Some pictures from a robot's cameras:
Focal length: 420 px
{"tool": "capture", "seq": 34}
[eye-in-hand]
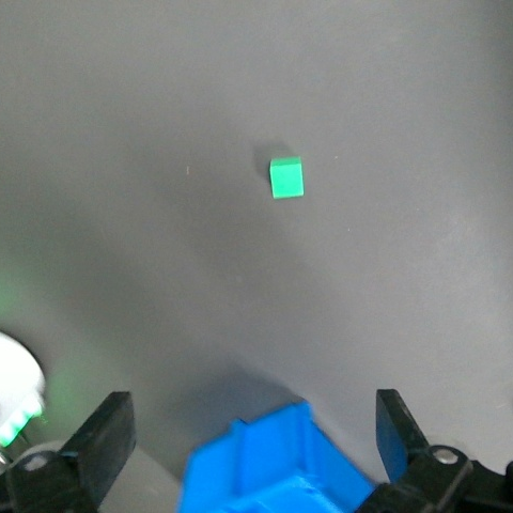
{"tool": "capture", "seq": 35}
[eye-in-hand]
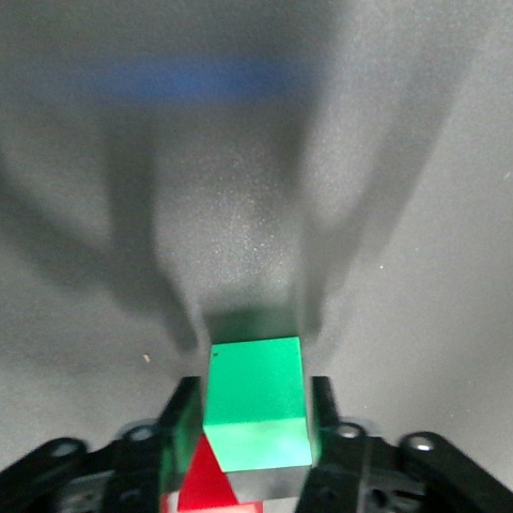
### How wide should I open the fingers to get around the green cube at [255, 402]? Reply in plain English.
It measures about 34 millimetres.

